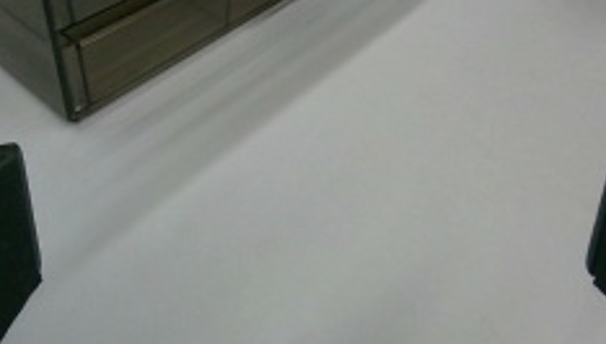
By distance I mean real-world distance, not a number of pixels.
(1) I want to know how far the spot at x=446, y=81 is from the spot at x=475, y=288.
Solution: 0.10 m
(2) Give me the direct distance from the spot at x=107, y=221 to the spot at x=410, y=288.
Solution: 0.10 m
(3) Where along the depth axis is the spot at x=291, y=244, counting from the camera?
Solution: 0.18 m
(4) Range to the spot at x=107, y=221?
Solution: 0.18 m
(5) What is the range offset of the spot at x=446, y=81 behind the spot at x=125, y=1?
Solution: 0.06 m
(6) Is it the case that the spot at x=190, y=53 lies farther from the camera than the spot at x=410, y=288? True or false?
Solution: true
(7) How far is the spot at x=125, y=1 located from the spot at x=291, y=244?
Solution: 0.10 m
